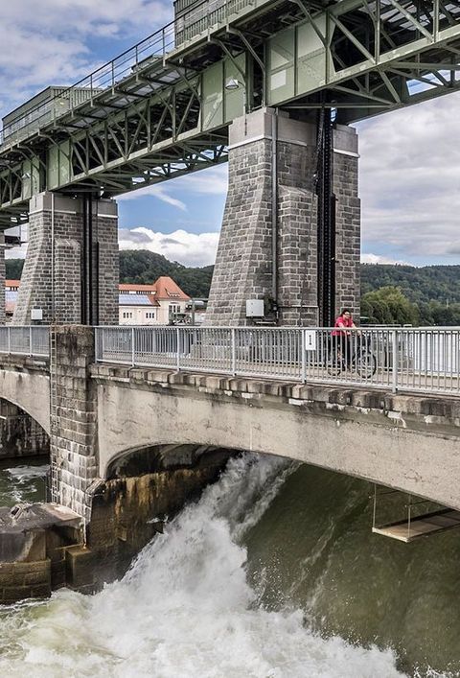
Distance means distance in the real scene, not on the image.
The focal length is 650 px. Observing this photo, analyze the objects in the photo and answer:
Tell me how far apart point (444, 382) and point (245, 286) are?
24.7ft

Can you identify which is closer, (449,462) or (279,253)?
(449,462)

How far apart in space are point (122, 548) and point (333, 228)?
28.6ft

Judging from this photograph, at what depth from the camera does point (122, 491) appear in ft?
47.0

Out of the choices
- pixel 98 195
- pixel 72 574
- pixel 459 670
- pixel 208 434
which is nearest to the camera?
pixel 459 670

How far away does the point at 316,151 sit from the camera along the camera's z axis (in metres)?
15.5

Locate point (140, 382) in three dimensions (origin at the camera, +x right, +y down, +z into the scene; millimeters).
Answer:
(-1718, 827, 12453)

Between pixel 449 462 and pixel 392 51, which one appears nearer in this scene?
pixel 449 462

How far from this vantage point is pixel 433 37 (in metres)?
11.6

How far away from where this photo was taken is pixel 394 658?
9.70 meters

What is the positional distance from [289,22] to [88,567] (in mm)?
12575

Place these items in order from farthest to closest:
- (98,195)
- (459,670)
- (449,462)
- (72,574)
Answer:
(98,195), (72,574), (459,670), (449,462)

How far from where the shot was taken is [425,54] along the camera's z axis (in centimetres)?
1340

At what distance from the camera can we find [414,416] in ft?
24.9

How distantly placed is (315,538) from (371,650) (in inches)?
108

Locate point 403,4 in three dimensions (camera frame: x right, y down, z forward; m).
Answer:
(3.52, -6.77, 13.14)

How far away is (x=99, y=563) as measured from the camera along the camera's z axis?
13.8 meters

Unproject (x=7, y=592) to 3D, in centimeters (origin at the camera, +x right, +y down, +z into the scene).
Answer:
(-436, 496, 1273)

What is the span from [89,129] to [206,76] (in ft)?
23.0

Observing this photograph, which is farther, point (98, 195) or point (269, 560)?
point (98, 195)

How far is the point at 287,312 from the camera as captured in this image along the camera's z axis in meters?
15.0

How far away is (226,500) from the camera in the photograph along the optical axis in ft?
49.7

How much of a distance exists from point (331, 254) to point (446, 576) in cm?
775
